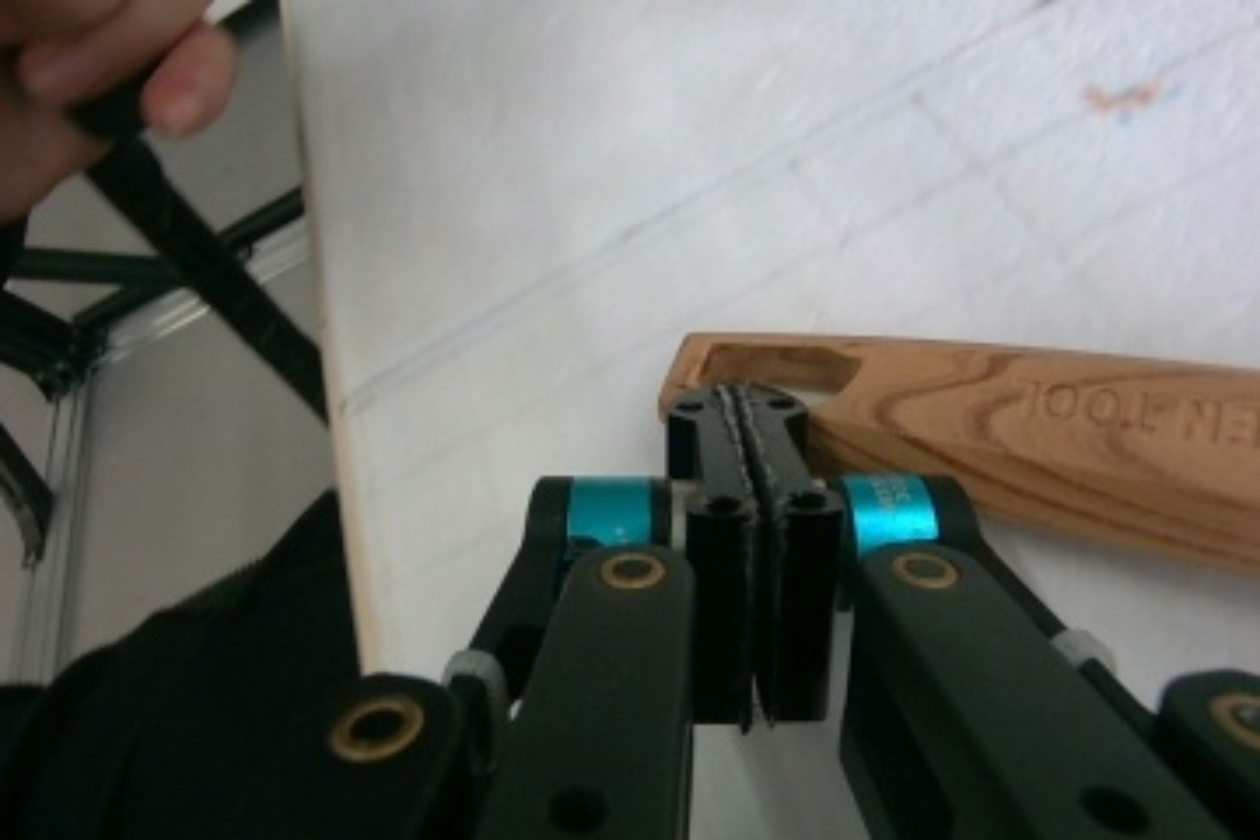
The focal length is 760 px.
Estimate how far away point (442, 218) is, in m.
0.166
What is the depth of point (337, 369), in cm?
15.7
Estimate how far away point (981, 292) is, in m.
0.113
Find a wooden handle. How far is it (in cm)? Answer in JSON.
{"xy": [1195, 463], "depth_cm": 8.4}
